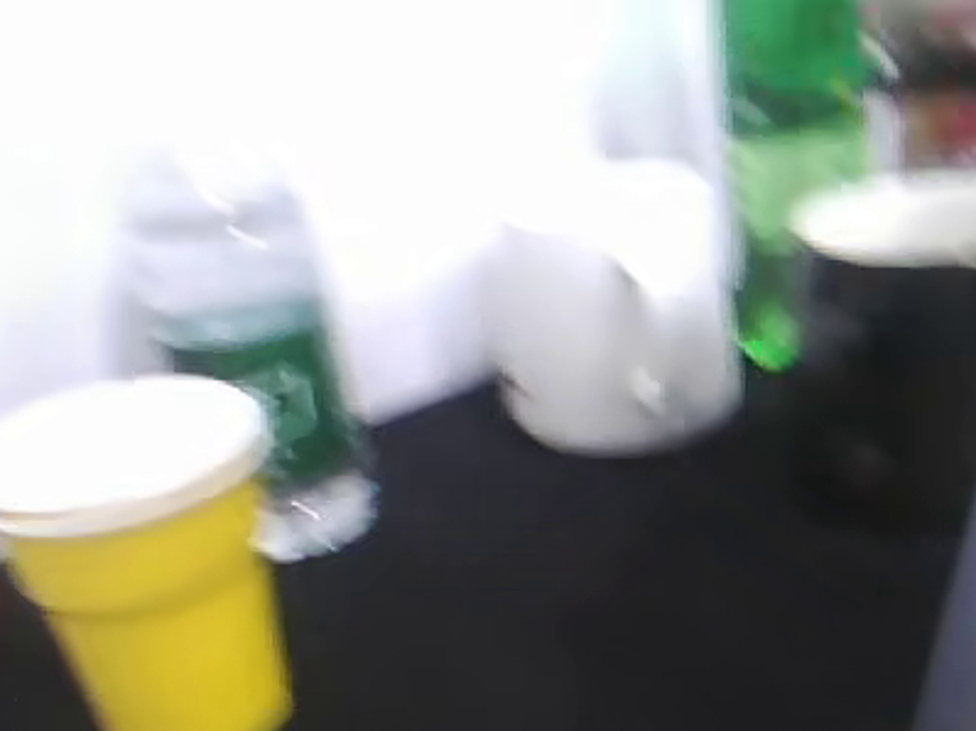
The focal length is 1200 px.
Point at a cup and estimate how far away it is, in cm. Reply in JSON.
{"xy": [116, 489], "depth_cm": 28.0}
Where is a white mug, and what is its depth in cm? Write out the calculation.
Position in the image: (611, 332)
Edges: (492, 322), (726, 295)
Span in pixels = √((726 - 492)² + (322 - 295)²) = 236 px
Physical span ≈ 8.9 cm
Distance from the camera = focal length · physical span / span in pixels = 1200 · 8.9 / 236 = 45.3 cm
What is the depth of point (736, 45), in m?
0.458
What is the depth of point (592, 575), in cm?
37.0
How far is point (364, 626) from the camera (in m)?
0.362
